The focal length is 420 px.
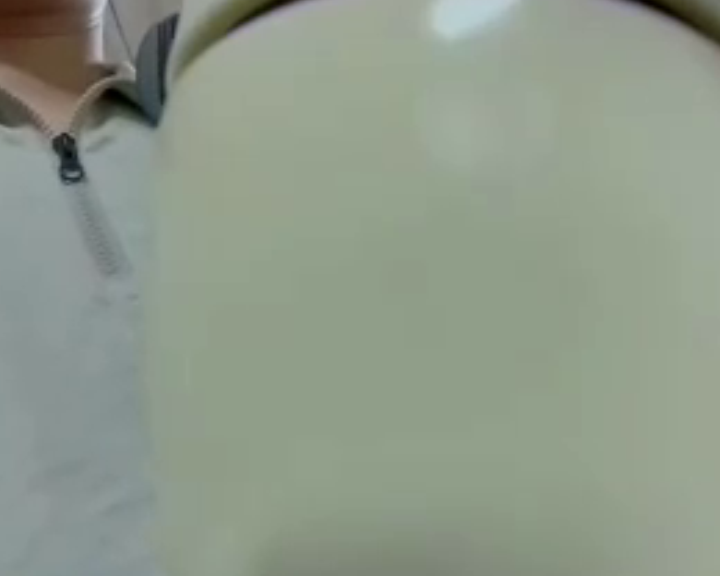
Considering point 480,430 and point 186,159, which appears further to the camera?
point 186,159

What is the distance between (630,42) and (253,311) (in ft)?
0.223

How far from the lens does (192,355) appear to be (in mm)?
68

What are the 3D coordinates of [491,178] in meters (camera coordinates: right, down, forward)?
(0.016, -0.014, 0.051)

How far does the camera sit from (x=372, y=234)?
0.055 meters

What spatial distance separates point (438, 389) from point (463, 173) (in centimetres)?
2.8

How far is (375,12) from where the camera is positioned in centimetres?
5.8

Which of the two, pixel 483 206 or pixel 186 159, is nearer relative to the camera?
pixel 483 206

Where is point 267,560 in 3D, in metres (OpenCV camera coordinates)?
(-0.016, 0.043, 0.059)

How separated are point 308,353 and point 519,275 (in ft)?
0.098

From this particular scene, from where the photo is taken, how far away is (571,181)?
4.9cm

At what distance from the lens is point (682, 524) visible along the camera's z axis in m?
0.043

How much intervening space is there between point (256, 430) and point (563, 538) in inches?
1.85

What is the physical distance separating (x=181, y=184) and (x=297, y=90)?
2.7cm

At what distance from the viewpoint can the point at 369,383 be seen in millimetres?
54

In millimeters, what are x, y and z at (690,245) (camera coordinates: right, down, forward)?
(44, -7, 47)

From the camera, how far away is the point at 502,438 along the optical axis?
0.049 meters

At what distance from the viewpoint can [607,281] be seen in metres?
0.048

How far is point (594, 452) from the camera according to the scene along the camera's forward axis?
0.046 metres

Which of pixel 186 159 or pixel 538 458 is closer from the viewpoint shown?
pixel 538 458
